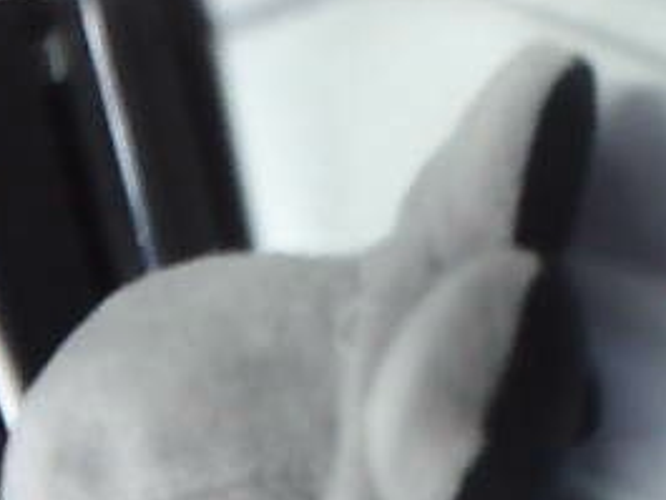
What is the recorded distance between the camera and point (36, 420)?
0.110m

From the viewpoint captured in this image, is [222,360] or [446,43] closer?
[222,360]

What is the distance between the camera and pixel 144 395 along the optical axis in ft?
0.345

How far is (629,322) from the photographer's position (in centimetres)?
12.8

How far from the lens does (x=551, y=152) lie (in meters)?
0.098

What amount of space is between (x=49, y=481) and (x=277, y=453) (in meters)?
0.022

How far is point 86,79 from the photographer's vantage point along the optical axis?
0.172m

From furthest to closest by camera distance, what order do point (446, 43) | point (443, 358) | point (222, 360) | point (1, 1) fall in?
1. point (1, 1)
2. point (446, 43)
3. point (222, 360)
4. point (443, 358)

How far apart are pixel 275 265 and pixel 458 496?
0.125 feet

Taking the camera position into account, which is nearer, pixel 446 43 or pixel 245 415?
pixel 245 415

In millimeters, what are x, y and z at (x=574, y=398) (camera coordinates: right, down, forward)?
(18, 11, 86)

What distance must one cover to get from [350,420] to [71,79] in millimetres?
96

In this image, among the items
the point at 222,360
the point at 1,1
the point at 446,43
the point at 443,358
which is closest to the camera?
the point at 443,358

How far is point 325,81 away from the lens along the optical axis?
16.4 cm

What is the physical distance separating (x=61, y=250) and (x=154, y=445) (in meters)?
0.080

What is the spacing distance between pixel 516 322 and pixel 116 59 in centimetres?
10.5

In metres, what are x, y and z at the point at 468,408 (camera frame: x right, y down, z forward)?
(0.010, 0.011, 0.081)

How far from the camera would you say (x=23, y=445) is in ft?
0.363

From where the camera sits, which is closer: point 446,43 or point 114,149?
point 446,43

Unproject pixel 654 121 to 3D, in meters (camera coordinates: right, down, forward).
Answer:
(0.034, -0.014, 0.119)

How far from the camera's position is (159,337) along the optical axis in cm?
10.9

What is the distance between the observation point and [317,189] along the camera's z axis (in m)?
0.172

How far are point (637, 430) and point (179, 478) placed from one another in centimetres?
5.7
